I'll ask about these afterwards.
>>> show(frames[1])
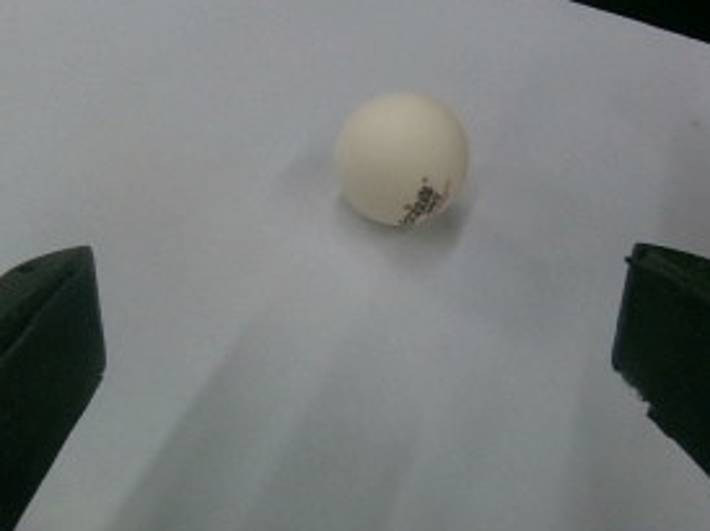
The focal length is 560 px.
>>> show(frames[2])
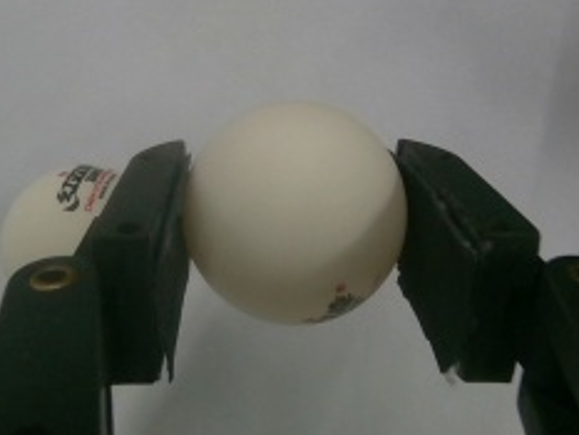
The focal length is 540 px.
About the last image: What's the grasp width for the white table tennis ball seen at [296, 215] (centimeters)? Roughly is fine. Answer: approx. 3 centimetres
